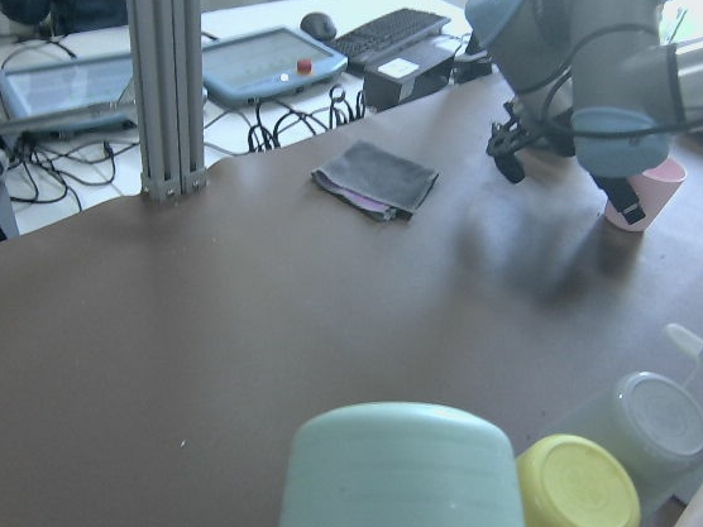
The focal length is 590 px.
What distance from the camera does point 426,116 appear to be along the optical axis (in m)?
0.913

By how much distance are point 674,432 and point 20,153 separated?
0.875m

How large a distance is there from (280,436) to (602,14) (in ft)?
1.473

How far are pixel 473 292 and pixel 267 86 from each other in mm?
639

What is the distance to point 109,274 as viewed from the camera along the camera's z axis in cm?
55.9

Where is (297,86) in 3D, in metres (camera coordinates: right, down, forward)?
(-0.100, -0.330, 1.102)

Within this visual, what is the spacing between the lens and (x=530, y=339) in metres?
0.575

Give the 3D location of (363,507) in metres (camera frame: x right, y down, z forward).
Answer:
(0.002, 0.048, 0.116)

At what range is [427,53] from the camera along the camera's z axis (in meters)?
1.211

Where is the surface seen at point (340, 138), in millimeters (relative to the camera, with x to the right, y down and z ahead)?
(-15, -175, 824)

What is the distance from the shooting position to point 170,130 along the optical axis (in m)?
0.606

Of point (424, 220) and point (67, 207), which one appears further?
point (67, 207)

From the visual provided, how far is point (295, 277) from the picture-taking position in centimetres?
59.4

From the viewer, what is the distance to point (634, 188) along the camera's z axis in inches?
27.48

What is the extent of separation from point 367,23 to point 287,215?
91.6 cm

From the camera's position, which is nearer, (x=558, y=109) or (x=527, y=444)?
(x=527, y=444)

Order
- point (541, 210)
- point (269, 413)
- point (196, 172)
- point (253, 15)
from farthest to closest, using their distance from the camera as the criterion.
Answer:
point (253, 15) > point (541, 210) > point (196, 172) > point (269, 413)

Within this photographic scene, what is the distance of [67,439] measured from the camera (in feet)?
1.405

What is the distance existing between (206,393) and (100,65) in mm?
805

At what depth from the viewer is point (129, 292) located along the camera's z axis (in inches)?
21.51

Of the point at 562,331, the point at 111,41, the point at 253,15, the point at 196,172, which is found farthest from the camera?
the point at 253,15

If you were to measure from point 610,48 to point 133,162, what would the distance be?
67.3 centimetres

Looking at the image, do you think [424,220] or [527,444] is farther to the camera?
[424,220]
